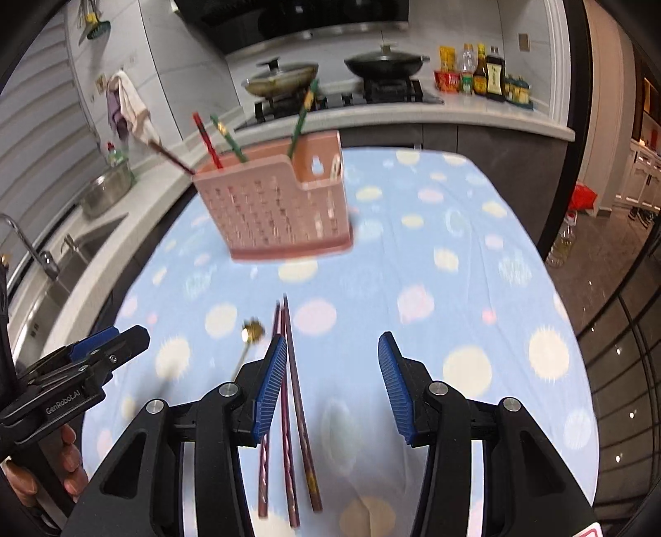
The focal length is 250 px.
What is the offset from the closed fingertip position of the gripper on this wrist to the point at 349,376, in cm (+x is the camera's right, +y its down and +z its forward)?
(1.5, 5.7, 10.3)

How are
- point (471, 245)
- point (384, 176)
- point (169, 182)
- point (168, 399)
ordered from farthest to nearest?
point (169, 182) → point (384, 176) → point (471, 245) → point (168, 399)

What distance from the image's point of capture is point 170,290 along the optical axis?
35.0 centimetres

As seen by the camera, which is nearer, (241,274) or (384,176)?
(241,274)

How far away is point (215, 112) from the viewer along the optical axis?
900 millimetres

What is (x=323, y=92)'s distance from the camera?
1.03m

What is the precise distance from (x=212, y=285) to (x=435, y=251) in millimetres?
316

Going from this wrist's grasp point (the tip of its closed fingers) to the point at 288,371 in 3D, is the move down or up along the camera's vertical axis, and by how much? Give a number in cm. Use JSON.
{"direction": "down", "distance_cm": 5.8}

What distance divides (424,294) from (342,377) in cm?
13.1

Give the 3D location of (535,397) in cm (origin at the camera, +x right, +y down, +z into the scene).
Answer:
(20.1, 11.9, 17.2)

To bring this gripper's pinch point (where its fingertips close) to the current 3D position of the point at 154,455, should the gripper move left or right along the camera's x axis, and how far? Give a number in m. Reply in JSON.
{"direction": "left", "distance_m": 0.049}

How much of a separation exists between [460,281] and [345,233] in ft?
0.52

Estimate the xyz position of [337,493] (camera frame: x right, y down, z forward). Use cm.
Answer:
(0.4, 18.1, 15.8)

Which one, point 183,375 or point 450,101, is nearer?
point 183,375

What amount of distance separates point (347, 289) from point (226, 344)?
15.9cm

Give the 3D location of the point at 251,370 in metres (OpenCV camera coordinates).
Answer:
(-0.030, 0.035, 0.088)

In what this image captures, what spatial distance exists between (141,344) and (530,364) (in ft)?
1.15

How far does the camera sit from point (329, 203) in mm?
293

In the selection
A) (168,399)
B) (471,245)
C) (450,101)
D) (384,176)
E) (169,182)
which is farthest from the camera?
(450,101)

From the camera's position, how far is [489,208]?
362 mm

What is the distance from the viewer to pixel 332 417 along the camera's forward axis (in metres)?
0.21

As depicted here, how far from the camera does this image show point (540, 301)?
0.24m

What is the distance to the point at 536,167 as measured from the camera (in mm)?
673

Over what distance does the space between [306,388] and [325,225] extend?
0.19 m

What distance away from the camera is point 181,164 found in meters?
0.25

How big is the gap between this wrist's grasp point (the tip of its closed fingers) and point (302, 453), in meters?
0.14

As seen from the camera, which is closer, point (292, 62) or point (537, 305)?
point (537, 305)
